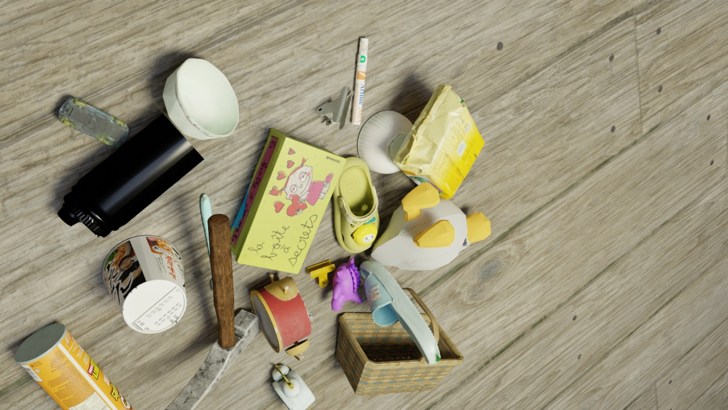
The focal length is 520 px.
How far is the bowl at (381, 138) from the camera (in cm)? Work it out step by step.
Endpoints: (391, 110), (374, 172)
Physical span: about 11.7 cm
Apparent span = sqrt((391 - 374)^2 + (172 - 110)^2) = 64 px
Depth = focal length * physical span / apparent span = 520 * 11.7 / 64 = 95.1 cm
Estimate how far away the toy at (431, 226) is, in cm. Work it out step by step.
Endpoints: (406, 194), (486, 238)
Physical span: about 17.7 cm
Apparent span = sqrt((486 - 406)^2 + (238 - 194)^2) = 91 px
Depth = focal length * physical span / apparent span = 520 * 17.7 / 91 = 101.1 cm
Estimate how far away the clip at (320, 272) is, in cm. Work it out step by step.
Endpoints: (307, 266), (326, 285)
Physical span: about 5.2 cm
Apparent span = sqrt((326 - 307)^2 + (285 - 266)^2) = 27 px
Depth = focal length * physical span / apparent span = 520 * 5.2 / 27 = 100.1 cm
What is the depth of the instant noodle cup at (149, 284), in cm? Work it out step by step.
Endpoints: (145, 235), (145, 333)
Physical span: about 14.8 cm
Apparent span = 333 - 235 = 98 px
Depth = focal length * physical span / apparent span = 520 * 14.8 / 98 = 78.5 cm
